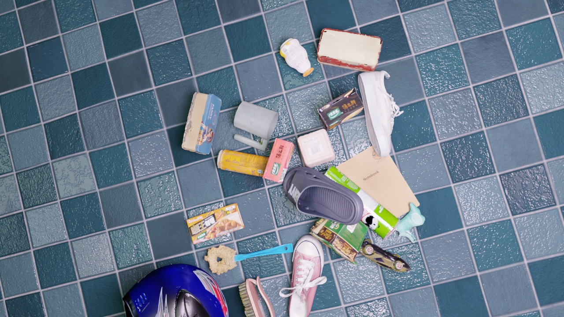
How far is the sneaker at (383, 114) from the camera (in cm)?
109.9
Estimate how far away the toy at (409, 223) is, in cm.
110.4
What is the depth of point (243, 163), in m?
1.117
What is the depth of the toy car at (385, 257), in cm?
108.7
